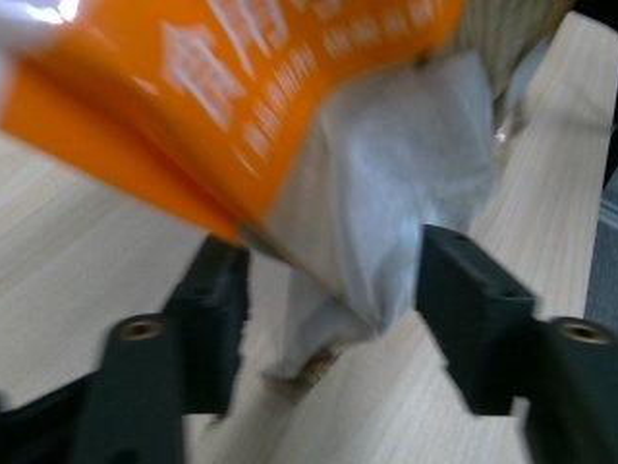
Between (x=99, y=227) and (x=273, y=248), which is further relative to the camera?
(x=99, y=227)

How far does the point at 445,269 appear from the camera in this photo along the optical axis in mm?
88

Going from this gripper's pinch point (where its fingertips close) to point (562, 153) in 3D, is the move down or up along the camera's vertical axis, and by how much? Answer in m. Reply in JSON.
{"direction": "up", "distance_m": 0.054}

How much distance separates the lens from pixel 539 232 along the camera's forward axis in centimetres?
20.8

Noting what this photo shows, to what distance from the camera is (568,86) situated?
0.301 metres

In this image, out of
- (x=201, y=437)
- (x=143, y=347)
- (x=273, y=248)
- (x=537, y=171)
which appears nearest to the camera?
(x=143, y=347)

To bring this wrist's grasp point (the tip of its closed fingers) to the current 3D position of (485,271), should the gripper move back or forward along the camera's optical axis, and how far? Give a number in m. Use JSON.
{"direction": "back", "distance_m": 0.034}

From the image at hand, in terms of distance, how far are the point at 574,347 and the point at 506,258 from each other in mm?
139

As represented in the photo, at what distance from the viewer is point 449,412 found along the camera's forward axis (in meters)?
0.147

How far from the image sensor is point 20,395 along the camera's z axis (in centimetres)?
12.4

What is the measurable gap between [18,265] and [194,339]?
0.114 metres

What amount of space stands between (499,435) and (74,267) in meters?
0.162

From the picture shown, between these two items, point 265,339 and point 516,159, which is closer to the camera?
point 265,339

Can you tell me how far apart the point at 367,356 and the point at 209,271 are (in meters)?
0.092

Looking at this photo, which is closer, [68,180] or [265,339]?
[265,339]

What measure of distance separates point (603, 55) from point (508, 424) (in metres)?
0.330

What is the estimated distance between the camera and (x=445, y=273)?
0.088 meters

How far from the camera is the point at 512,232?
8.03 inches

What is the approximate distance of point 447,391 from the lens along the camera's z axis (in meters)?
0.152

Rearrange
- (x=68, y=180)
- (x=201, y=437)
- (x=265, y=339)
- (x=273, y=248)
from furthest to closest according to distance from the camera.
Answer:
1. (x=68, y=180)
2. (x=265, y=339)
3. (x=201, y=437)
4. (x=273, y=248)

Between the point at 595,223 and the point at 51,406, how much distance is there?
0.812 feet

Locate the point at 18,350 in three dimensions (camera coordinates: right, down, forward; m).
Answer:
(-0.093, 0.038, 0.131)

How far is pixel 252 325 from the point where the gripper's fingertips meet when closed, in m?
0.053

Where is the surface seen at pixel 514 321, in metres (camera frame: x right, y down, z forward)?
(0.035, 0.015, 0.072)

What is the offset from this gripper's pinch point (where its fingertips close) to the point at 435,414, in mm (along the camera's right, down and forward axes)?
(37, 56, 32)

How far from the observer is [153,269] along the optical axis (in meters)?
0.156

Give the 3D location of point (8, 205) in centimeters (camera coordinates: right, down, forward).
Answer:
(-11.8, -1.0, 16.0)
